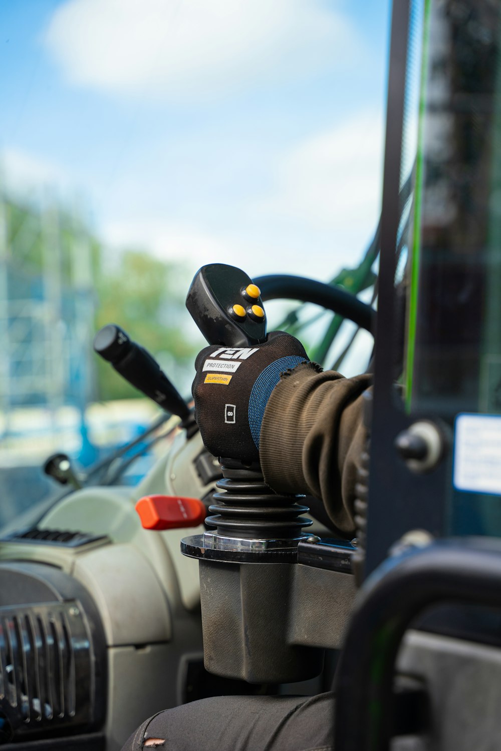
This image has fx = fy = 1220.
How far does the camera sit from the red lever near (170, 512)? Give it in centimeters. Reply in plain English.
The red lever near (170, 512) is at a depth of 114.7 centimetres.
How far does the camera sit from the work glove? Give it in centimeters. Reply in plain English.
The work glove is at a depth of 101.1 centimetres.
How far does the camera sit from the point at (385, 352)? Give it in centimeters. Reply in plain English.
The point at (385, 352) is at a depth of 78.4 centimetres.
